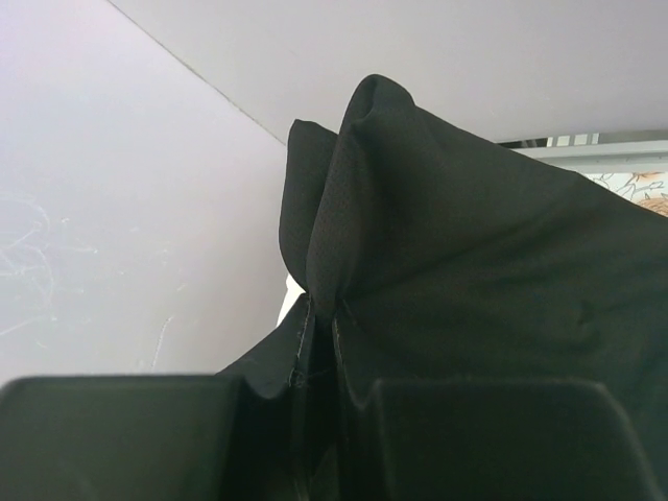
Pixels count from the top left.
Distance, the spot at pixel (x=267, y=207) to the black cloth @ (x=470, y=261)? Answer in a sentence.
The real-world distance between the spot at pixel (x=267, y=207) and the black cloth @ (x=470, y=261) is approximately 0.323 m.
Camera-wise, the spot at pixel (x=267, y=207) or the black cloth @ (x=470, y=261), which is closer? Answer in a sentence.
Between the spot at pixel (x=267, y=207) and the black cloth @ (x=470, y=261), the one more in the foreground is the black cloth @ (x=470, y=261).
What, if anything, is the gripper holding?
The gripper is pinching a piece of dark fabric between its two fingers.
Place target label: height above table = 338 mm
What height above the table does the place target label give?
The label gives a height of 338 mm above the table.
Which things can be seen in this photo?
In view are a dark cloth, two dark gripper fingers, a pale scuffed surface, a light-coloured rail or edge, and part of a patterned item on the right.
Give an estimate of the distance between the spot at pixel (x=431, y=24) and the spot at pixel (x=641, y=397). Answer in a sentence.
Measured point to point, the spot at pixel (x=431, y=24) and the spot at pixel (x=641, y=397) are 0.237 m apart.
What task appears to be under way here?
The gripper seems to be handling a piece of fabric, perhaps to lift, move or fold it.
